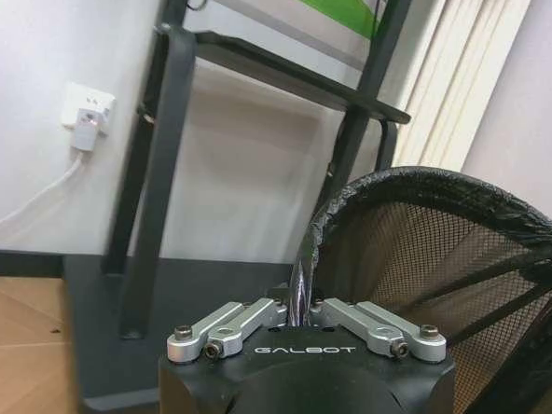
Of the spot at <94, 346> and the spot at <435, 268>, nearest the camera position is the spot at <435, 268>.
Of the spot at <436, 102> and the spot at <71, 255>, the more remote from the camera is the spot at <436, 102>.
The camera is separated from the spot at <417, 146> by 41.6 in.
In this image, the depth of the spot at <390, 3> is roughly 35.8 in.
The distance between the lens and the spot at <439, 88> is 40.1 in.
